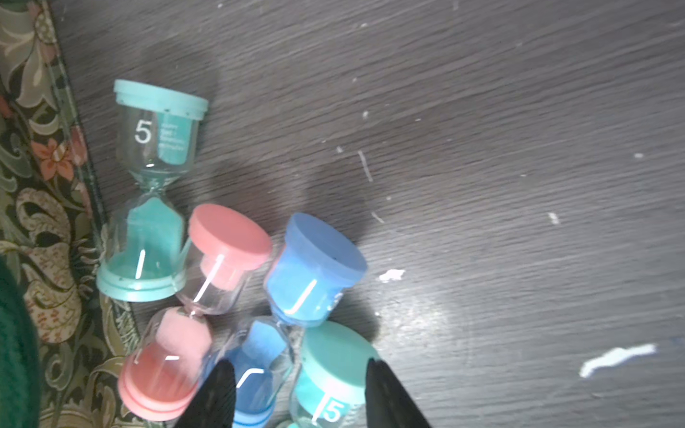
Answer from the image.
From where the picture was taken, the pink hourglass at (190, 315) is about 17.3cm away.
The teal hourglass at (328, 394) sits 15.3cm from the camera.
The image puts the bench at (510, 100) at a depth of 15.9cm.
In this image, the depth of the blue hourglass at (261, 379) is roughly 17.0cm.
